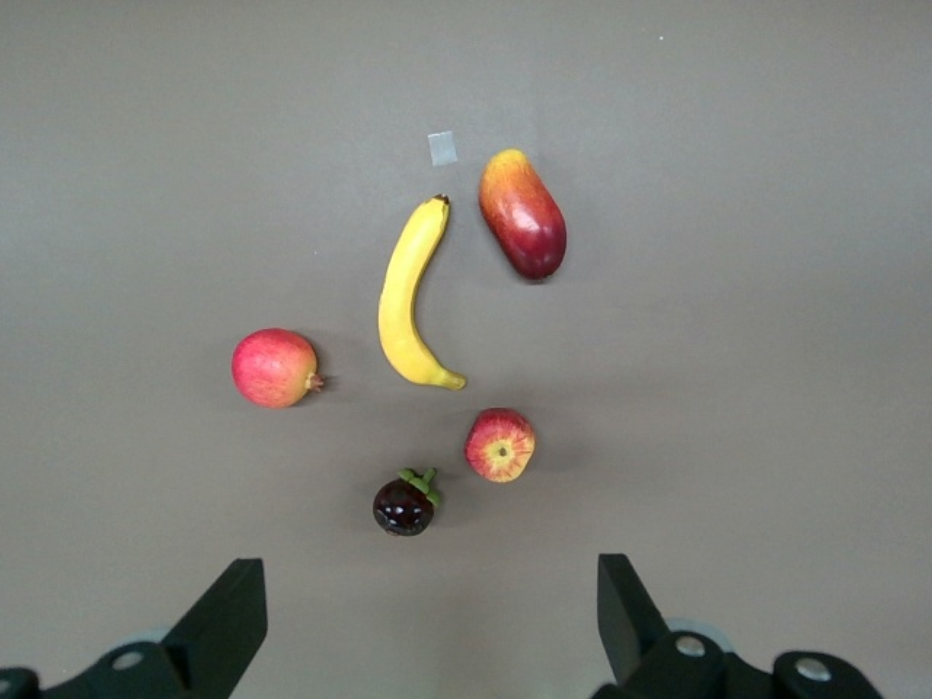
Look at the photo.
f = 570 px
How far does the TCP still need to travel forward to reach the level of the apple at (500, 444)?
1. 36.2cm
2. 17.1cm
1
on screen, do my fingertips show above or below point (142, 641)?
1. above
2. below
1
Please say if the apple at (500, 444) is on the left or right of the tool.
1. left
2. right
2
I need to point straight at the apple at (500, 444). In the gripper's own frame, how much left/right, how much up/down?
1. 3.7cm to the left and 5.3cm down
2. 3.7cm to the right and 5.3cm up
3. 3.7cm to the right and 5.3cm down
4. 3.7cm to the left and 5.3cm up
3
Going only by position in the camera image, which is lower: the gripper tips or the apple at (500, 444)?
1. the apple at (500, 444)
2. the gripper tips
2
